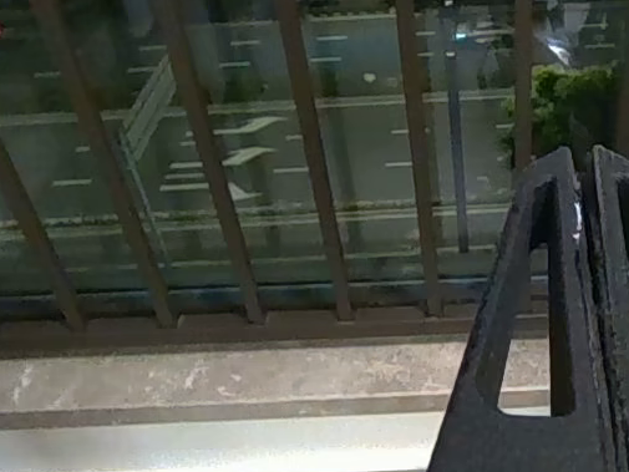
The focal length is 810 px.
Relative to the camera, the point at x=505, y=123 sits at a depth of 39 inches.
The real-world distance between the point at x=167, y=8 and the point at x=505, y=123 is approximately 16 inches.
Taking depth into account, the point at x=378, y=69 and the point at x=318, y=140 are 5 inches apart.
Relative to the camera, the point at x=378, y=69 sits at a depth of 39 inches.
The distance of the point at x=136, y=432 from the point at x=16, y=279 is about 11 inches.
From the lens, the point at x=16, y=279 is about 51 inches away.
